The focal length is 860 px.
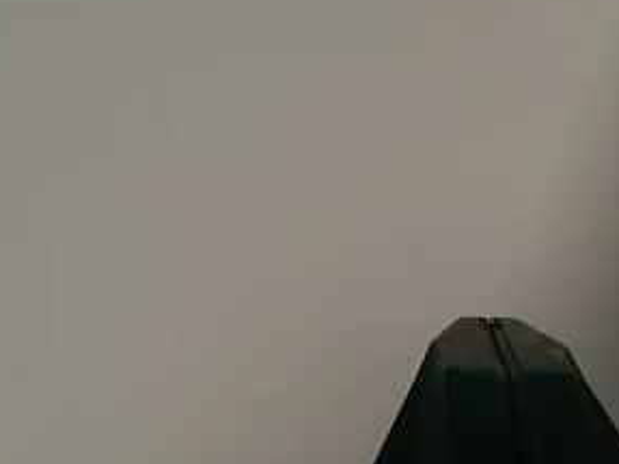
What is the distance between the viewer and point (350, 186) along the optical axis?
0.20 metres

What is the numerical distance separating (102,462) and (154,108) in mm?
95

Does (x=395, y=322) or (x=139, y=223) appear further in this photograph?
(x=139, y=223)

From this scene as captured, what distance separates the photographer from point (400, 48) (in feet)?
0.70

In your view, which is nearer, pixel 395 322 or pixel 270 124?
pixel 395 322

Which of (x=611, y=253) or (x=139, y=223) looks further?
(x=139, y=223)

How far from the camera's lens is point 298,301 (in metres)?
0.19

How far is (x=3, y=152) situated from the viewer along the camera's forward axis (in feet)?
0.81

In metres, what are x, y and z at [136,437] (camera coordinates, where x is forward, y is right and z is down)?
(0.186, -0.037, 0.044)

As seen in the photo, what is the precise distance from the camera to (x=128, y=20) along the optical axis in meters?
0.26

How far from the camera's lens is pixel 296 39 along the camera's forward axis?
0.750 feet

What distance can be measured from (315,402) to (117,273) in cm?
6.4

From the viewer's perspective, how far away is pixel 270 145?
213mm

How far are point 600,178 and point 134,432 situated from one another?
114 mm

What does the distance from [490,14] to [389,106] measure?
0.03 metres

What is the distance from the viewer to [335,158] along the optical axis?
205 millimetres

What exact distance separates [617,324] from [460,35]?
8.6 centimetres

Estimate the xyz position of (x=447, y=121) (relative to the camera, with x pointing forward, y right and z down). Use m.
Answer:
(0.198, 0.032, -0.025)

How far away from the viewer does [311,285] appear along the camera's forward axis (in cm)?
18.9

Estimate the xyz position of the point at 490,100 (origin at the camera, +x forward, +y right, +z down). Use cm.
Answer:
(19.6, 4.2, -3.0)

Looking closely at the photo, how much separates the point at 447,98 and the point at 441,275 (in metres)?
0.05
